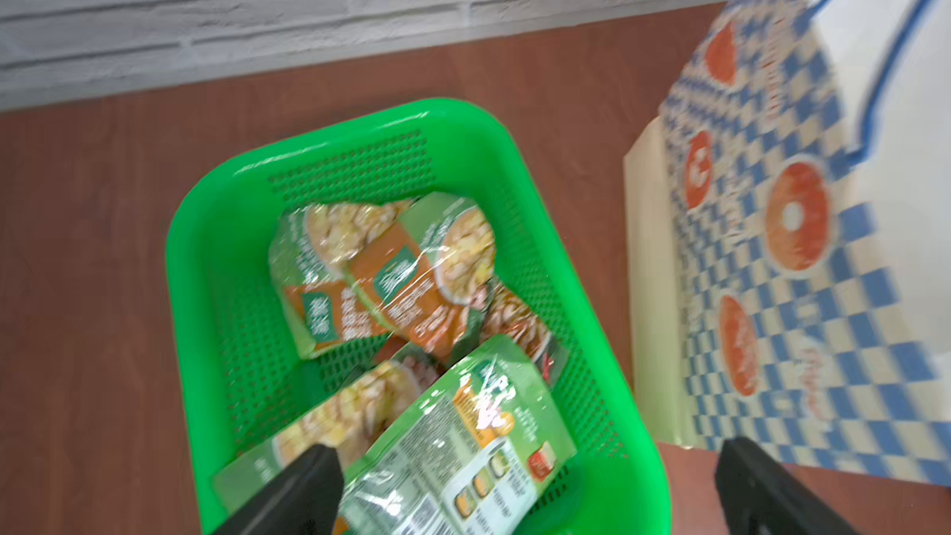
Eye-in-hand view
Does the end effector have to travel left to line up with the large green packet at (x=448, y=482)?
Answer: Yep.
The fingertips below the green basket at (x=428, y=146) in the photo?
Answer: Yep.
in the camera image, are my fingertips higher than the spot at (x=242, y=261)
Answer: Nope.
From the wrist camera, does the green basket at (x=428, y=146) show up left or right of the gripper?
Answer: Left, as far as I can tell.
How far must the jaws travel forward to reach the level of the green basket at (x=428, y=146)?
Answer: Roughly 298 millimetres ahead of the tips.
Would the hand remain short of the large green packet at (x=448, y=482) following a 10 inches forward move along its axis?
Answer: Nope.
